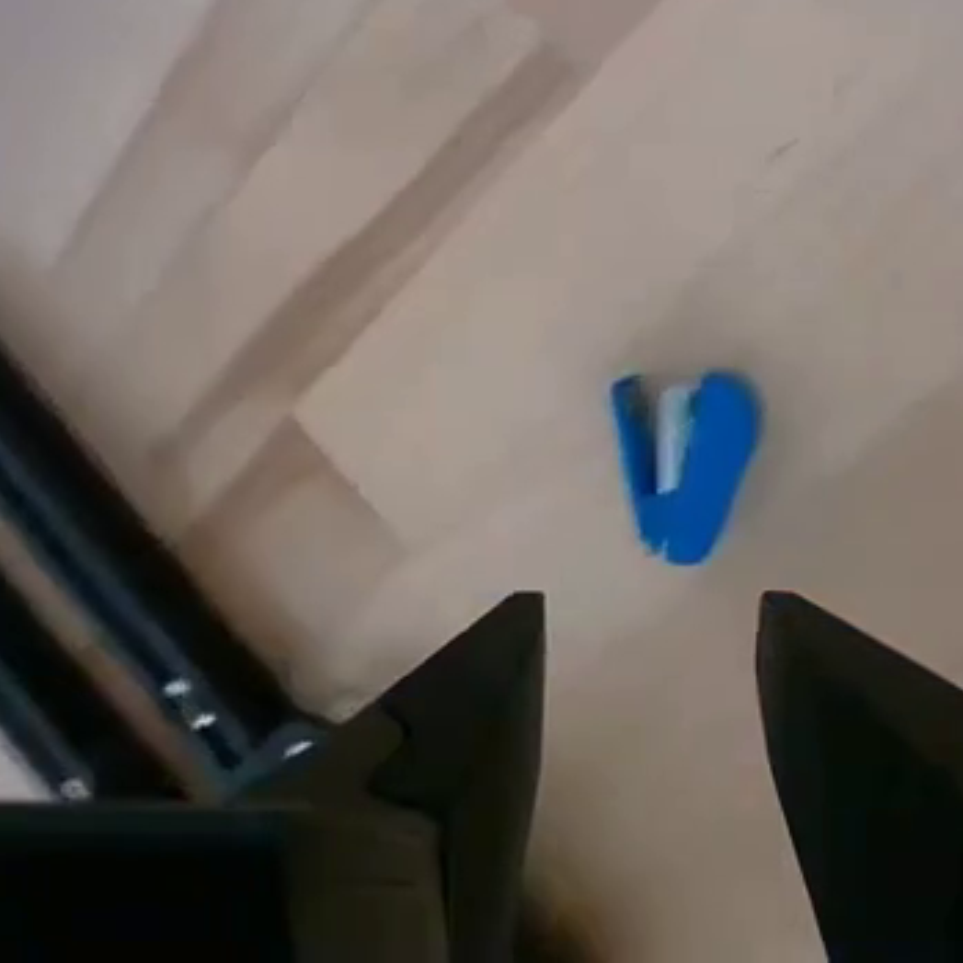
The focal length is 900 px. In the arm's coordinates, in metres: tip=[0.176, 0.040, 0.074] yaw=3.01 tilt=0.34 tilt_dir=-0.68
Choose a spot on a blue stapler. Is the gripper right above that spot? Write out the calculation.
Blue stapler: pixel (682, 464)
Going straight down, the gripper lands at: (721, 512)
Error right in the image ≈ -0.007 m
Error up in the image ≈ 0.009 m
Image right, in the arm's axes = (cos(yaw), sin(yaw)) = (cos(3.01), sin(3.01)) = (-0.991, 0.131)
Image up, in the arm's axes = (-sin(yaw), cos(yaw)) = (-0.131, -0.991)
Move = error right * image right + error up * image up = -0.007 * (-0.991, 0.131) + 0.009 * (-0.131, -0.991) = (0.006, -0.010) m
Target = tip + move = (0.176, 0.040) + (0.006, -0.010) = (0.182, 0.030) m
Distance to move = sqrt(0.006^2 + (-0.010)^2) = 0.012 m
Lined up (within 0.02 m)? 0.012 < 0.02, so yes
